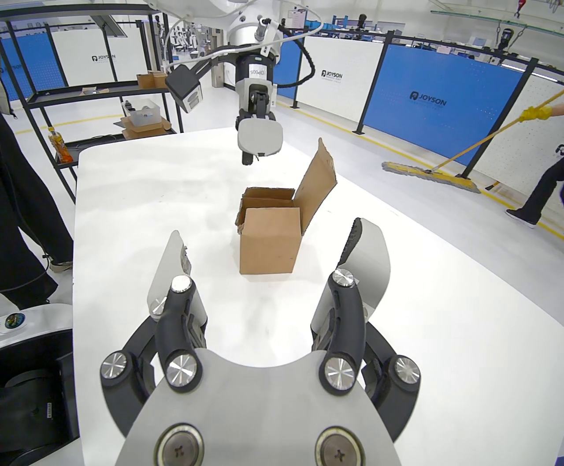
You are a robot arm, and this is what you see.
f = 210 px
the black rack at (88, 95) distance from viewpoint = 42 inches
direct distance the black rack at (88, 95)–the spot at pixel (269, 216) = 56 inches
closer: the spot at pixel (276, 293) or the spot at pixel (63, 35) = The spot at pixel (276, 293)
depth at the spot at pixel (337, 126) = 116 inches
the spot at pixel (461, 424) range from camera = 8 inches
